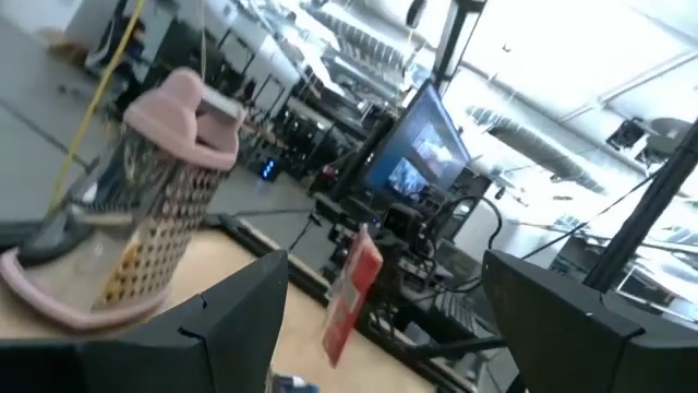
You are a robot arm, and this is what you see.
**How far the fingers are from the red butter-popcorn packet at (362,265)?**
Around 31.0cm.

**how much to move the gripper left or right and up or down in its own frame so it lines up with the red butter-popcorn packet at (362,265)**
Right: 0.1cm, down: 15.8cm.

